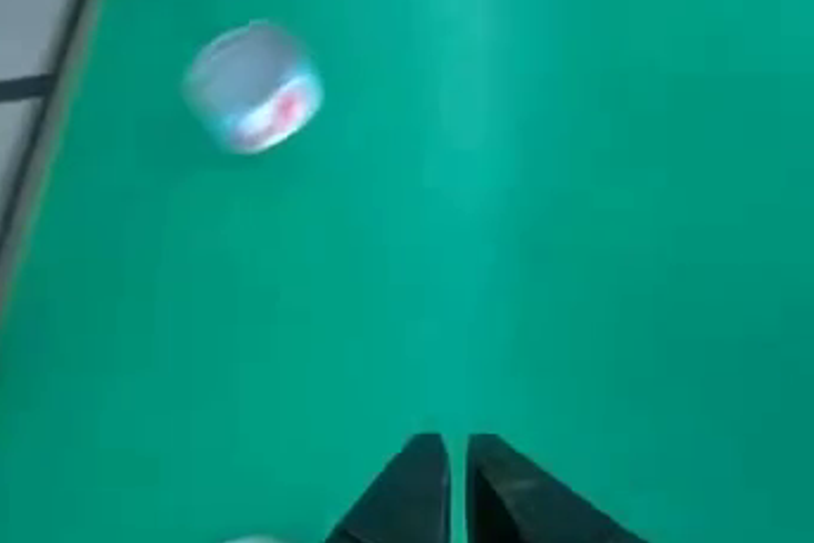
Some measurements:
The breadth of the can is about 0.068m.
